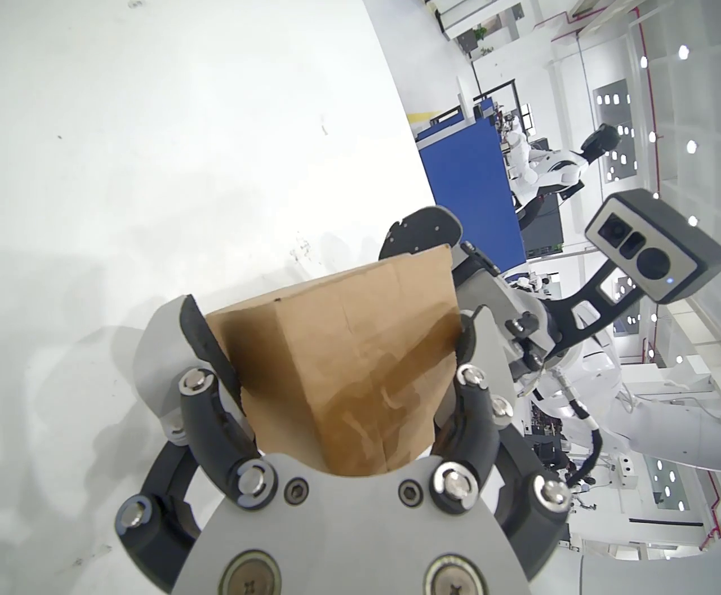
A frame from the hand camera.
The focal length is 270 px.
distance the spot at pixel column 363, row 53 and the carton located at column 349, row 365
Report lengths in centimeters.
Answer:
46.2 centimetres
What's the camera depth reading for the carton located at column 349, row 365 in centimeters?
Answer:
9.0 centimetres
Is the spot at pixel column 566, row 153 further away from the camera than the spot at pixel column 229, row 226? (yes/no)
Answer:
Yes
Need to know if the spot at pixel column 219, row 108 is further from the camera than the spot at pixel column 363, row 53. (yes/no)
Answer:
No
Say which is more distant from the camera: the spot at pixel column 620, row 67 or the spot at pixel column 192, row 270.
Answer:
The spot at pixel column 620, row 67
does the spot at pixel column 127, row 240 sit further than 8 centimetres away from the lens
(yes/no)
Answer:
Yes
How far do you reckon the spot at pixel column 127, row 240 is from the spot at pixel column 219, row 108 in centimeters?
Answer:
10.9 centimetres
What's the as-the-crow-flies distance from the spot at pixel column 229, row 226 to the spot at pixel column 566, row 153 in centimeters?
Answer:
251.5 centimetres
